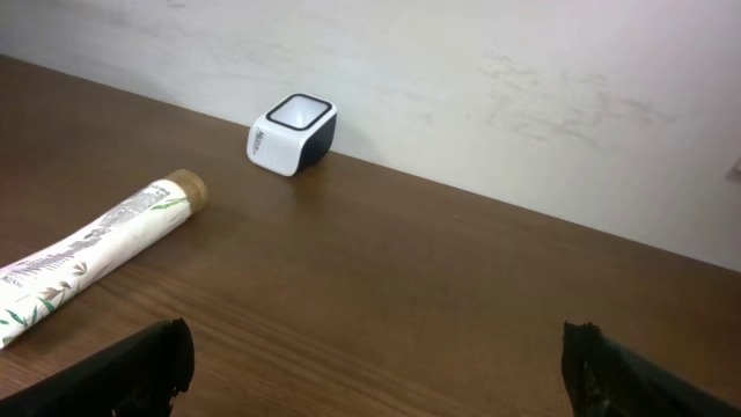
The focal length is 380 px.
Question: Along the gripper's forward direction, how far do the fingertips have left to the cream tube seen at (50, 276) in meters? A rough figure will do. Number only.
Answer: 0.15

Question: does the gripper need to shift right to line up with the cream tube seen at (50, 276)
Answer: Nope

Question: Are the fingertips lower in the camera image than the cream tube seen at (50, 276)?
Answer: Yep

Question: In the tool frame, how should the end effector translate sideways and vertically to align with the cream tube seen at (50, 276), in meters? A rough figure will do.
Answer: left: 0.23, down: 0.09

